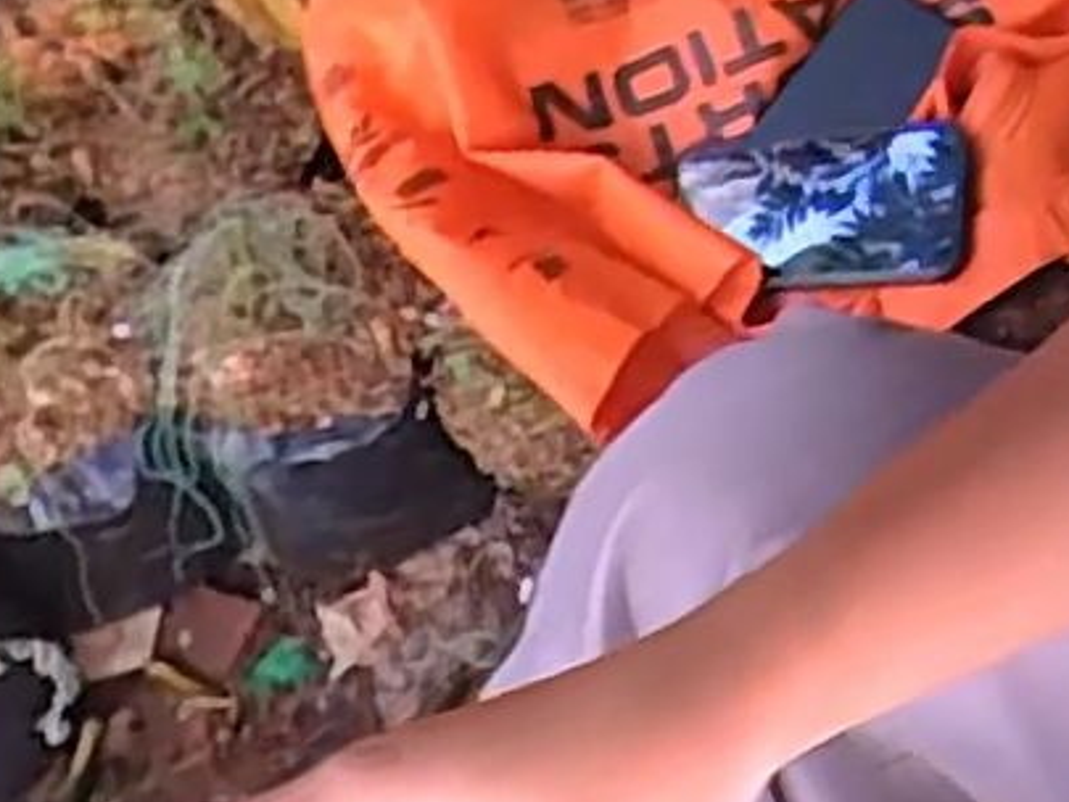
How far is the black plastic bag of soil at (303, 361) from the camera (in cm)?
81.3
